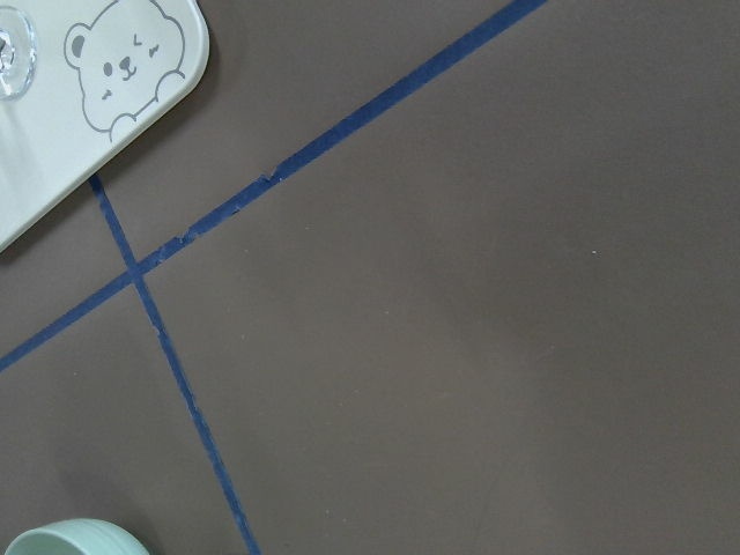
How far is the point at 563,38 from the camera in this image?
25.9cm

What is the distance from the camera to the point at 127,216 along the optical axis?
0.38 meters

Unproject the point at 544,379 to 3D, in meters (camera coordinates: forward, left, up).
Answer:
(0.277, -0.089, -0.054)

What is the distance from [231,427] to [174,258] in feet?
0.40

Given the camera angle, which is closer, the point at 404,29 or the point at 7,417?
the point at 404,29

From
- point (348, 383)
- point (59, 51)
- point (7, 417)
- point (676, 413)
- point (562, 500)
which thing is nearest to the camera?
point (676, 413)

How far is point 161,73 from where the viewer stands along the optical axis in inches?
13.90

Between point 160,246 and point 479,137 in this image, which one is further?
point 160,246

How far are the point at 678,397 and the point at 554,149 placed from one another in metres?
0.13

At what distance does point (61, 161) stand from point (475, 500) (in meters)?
0.37

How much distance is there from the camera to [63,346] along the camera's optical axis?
42.1 centimetres

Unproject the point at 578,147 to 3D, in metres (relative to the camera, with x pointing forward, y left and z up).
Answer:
(0.260, -0.101, 0.063)

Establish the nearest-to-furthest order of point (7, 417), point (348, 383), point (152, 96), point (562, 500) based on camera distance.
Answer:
1. point (562, 500)
2. point (348, 383)
3. point (152, 96)
4. point (7, 417)

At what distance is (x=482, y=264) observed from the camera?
0.932 ft

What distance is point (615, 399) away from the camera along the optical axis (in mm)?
265

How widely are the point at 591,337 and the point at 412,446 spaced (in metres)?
0.12

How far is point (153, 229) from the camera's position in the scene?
1.221ft

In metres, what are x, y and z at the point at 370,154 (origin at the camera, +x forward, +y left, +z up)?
(0.303, 0.001, 0.069)

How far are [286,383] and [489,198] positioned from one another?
0.17 meters

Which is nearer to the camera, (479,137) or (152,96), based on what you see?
(479,137)

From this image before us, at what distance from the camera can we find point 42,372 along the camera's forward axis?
434 mm

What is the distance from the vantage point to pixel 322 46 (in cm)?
30.9

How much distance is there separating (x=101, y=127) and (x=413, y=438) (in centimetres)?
30.2
